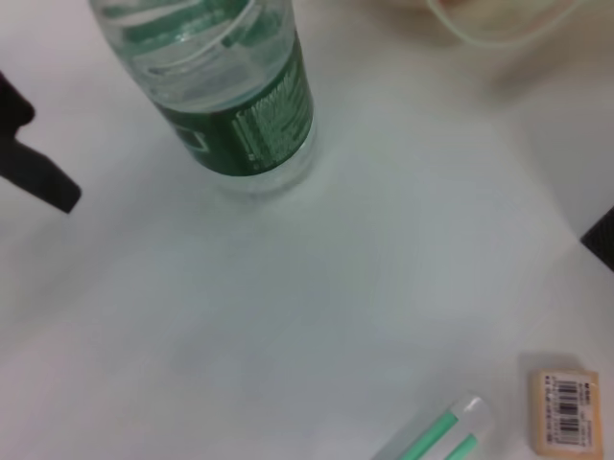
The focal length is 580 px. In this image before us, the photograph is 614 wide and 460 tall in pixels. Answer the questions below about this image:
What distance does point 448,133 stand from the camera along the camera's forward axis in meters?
0.268

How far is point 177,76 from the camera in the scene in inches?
6.90

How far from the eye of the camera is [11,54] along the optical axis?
31.7cm

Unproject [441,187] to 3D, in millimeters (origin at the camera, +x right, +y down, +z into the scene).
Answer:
(57, -20, 260)

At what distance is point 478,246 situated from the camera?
0.249 meters

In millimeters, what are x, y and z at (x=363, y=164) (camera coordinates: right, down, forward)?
(23, -31, 268)

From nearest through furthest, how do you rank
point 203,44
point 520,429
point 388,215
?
point 203,44, point 520,429, point 388,215

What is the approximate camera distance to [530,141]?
0.262 meters

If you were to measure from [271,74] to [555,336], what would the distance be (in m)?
0.150

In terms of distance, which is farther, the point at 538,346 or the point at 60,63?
the point at 60,63

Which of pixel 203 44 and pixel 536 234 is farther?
pixel 536 234

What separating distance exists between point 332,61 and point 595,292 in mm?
160

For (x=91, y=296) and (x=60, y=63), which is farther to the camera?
(x=60, y=63)

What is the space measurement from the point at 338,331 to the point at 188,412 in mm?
70

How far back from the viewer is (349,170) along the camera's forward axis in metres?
0.268

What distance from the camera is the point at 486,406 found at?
22.7 centimetres

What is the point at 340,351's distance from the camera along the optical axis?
241 millimetres

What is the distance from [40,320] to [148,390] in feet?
0.202

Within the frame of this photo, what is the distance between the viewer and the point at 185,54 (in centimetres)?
16.9

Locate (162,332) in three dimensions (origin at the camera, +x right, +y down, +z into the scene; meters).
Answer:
(-0.066, 0.044, 0.254)

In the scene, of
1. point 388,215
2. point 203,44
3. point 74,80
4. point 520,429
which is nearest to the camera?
point 203,44

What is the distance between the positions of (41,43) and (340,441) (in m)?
0.257

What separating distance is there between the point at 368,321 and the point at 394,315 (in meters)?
0.011
